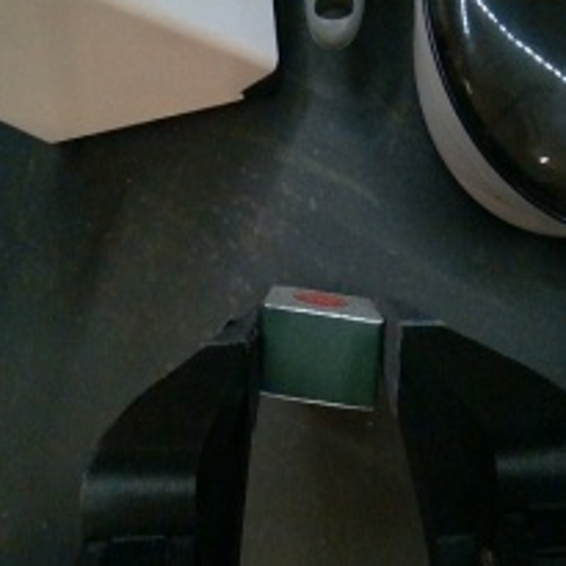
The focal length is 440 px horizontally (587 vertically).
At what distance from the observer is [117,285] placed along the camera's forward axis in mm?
201

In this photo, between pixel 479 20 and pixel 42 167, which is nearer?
pixel 479 20

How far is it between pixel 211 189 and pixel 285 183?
34mm

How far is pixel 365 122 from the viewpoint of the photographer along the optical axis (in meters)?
0.18

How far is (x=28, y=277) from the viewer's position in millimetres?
210

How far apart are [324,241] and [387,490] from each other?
0.08 meters

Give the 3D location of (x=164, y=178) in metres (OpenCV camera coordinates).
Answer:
(-0.054, -0.036, 0.197)

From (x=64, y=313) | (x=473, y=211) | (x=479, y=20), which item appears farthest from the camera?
(x=64, y=313)

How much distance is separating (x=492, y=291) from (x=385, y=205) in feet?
0.16

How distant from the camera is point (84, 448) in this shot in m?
0.20

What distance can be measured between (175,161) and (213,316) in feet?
0.18

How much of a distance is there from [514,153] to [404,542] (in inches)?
4.89

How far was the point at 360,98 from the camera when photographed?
18.0 cm

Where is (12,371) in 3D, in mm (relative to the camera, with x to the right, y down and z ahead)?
(-130, 32, 211)

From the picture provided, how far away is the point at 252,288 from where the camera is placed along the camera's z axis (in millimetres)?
189

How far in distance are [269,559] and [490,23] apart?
169 mm

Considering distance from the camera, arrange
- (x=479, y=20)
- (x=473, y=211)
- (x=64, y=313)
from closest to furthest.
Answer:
(x=479, y=20) < (x=473, y=211) < (x=64, y=313)

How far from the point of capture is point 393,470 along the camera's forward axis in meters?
0.18

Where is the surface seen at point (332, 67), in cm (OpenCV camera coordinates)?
(2.1, -6.9, 18.2)

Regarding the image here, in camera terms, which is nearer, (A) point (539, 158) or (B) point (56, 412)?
(A) point (539, 158)

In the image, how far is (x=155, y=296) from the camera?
0.647ft

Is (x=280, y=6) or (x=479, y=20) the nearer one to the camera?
(x=479, y=20)

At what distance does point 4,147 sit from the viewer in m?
0.21
